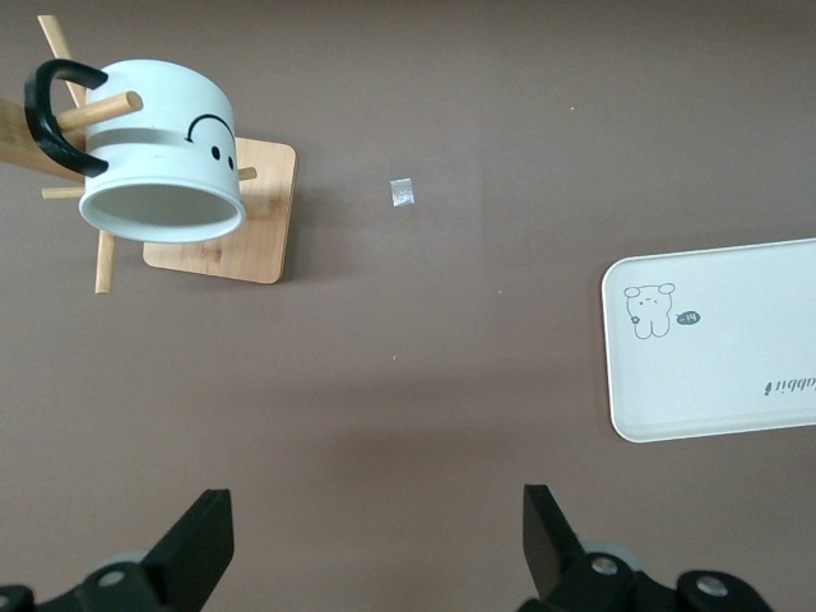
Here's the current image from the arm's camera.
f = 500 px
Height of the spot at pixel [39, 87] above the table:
31.5 cm.
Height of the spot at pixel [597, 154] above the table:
0.0 cm.
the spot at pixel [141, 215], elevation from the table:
24.1 cm.
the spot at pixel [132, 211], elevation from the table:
24.8 cm.
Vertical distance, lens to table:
57.8 cm.
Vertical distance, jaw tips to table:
41.8 cm.
